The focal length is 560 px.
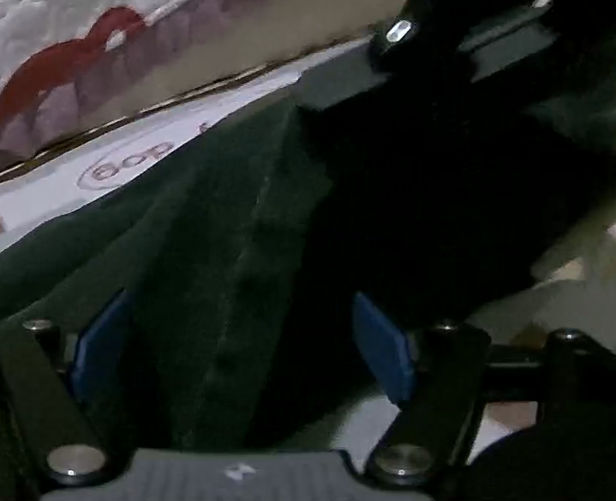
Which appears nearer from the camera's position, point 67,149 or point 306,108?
point 306,108

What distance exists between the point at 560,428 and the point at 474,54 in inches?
6.19

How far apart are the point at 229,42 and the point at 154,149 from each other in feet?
0.614

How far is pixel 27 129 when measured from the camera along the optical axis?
0.500 meters

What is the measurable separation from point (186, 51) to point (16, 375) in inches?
22.28

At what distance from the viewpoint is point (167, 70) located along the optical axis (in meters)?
0.579

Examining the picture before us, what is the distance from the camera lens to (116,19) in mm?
513

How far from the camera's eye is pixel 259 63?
655mm

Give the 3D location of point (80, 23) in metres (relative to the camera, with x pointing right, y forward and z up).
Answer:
(-0.221, 0.488, 0.220)

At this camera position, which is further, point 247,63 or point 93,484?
point 247,63

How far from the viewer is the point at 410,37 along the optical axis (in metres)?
0.172

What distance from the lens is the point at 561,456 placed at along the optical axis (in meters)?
0.065

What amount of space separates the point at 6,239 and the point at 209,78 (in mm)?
315

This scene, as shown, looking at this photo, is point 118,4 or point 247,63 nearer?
point 118,4

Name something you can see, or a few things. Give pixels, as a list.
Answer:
- dark green garment (223, 245)

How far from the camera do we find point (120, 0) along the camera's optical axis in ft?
1.659

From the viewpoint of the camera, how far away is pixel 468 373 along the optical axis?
8.9 cm

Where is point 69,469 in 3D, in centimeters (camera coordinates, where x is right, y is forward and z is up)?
(-2.8, 6.0, -2.7)
